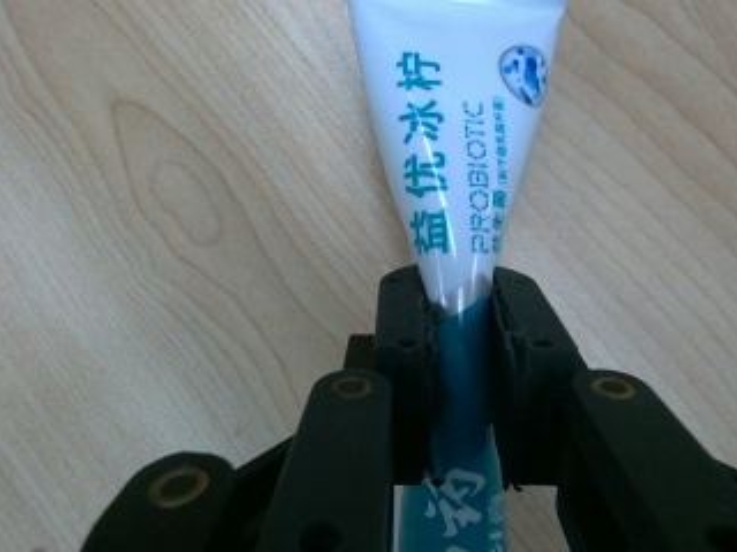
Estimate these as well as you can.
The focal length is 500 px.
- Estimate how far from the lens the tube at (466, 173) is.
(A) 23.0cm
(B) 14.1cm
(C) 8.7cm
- (C) 8.7cm
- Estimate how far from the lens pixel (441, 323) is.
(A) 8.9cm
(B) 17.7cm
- (A) 8.9cm
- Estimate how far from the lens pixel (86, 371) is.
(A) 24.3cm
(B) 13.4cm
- (B) 13.4cm
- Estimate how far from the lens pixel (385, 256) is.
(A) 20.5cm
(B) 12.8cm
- (B) 12.8cm
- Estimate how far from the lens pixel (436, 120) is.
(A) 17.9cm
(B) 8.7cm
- (B) 8.7cm
